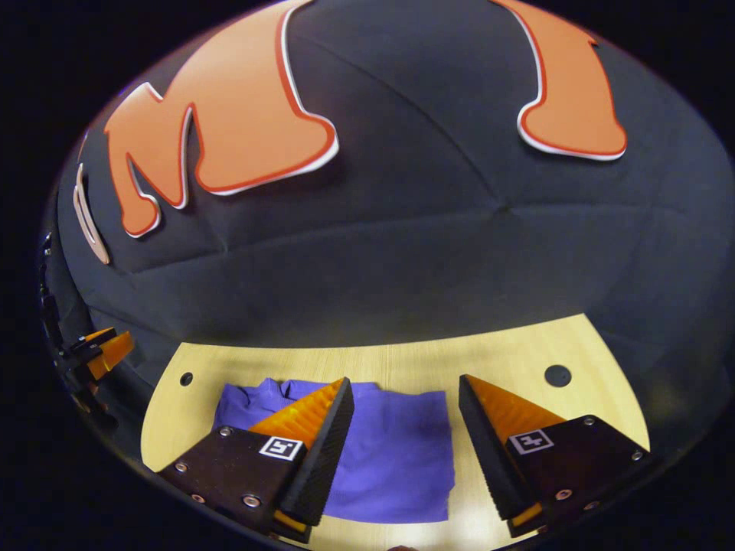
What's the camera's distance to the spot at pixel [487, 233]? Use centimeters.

The spot at pixel [487, 233] sits about 23.4 centimeters away.

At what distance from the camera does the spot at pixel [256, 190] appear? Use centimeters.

Around 20.4 centimeters.

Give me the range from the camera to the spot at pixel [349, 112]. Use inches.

6.0 inches, roughly.

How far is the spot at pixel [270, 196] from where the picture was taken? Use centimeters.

The camera is 21.1 centimeters from the spot at pixel [270, 196].

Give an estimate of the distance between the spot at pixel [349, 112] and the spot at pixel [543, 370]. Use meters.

Around 0.481 meters.

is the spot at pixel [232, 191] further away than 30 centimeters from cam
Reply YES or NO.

NO

